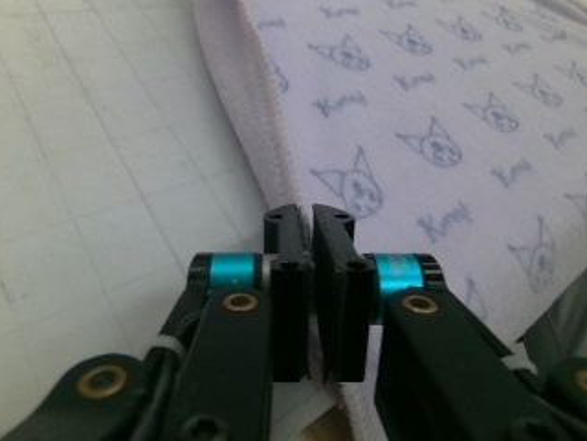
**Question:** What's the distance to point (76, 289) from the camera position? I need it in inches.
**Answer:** About 3.8 in.

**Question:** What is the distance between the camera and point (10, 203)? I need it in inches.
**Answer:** About 4.0 in.

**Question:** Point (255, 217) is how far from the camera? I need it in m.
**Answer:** About 0.122 m.

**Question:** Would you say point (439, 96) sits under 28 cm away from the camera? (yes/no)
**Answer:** Yes.

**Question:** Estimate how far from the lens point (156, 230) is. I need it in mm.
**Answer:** About 112 mm.

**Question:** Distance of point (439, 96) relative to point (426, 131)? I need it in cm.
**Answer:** About 3.3 cm.

